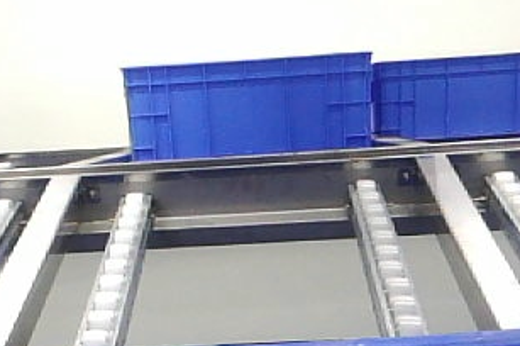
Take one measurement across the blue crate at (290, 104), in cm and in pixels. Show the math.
Real span ≈ 42.3 cm
Opposite edges: (130, 115), (370, 99)
Apparent span = √((370 - 130)² + (115 - 99)²) = 241 px
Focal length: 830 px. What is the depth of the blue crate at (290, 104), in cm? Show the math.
Distance from the camera = focal length · real span / apparent span = 830 · 42.3 / 241 = 145.7 cm
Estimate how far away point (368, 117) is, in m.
1.473
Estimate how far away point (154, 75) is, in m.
1.464
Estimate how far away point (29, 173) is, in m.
1.134
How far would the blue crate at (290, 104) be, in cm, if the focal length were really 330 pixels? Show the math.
Distance from the camera = focal length · real span / apparent span = 330 · 42.3 / 241 = 57.9 cm
